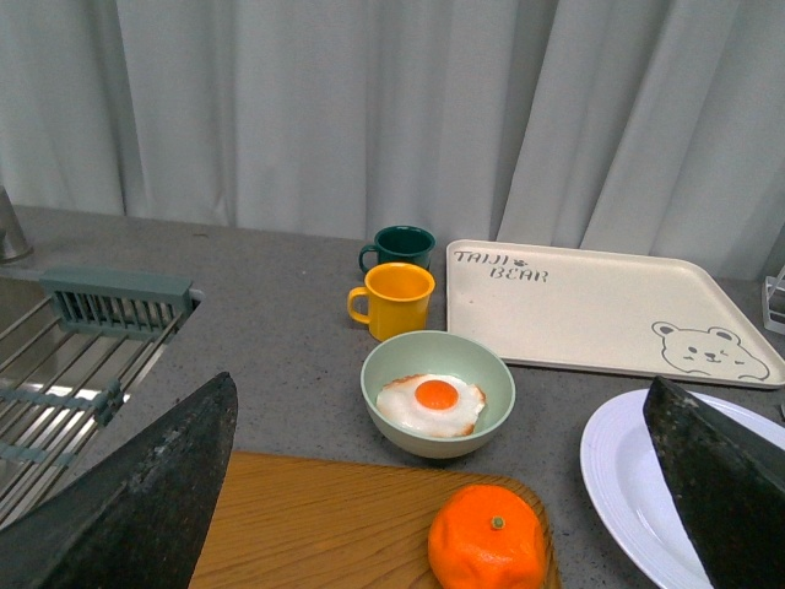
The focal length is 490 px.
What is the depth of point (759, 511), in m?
0.07
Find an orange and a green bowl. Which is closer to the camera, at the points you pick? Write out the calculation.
Orange: pixel (486, 542), depth ≈ 29.4 cm
Green bowl: pixel (415, 352), depth ≈ 47.9 cm
Depths: 29.4 < 47.9
Closer to the camera: orange
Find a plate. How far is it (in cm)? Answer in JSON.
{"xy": [622, 475], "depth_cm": 39.3}
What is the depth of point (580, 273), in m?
0.71
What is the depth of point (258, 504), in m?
0.36
